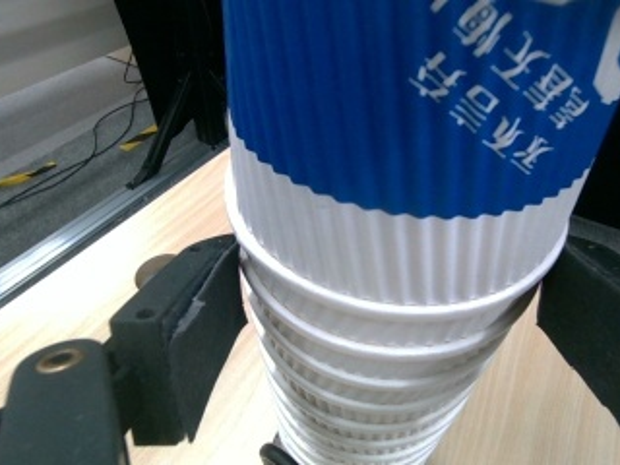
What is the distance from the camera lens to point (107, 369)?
6.4cm

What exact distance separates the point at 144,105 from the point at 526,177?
2.06 meters

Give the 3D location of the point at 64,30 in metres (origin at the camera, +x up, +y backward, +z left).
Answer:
(0.710, -1.556, 0.853)

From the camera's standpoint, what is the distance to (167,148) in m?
1.52

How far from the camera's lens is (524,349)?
0.36 metres

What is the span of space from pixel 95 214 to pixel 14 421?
4.624 feet

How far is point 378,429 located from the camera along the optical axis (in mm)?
98

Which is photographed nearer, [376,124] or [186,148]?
[376,124]

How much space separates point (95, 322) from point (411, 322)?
1.232 feet

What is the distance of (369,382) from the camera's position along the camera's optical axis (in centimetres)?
8.0

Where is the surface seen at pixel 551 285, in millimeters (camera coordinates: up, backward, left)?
(-12, -88, -53)

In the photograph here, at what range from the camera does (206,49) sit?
1399 millimetres

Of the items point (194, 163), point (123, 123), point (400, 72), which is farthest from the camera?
point (123, 123)

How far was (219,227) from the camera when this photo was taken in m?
0.46

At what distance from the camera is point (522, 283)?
0.223 ft

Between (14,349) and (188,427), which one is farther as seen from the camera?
(14,349)

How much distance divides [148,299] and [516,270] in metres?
0.06

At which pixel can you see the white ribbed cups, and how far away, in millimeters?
(376,349), 72 millimeters
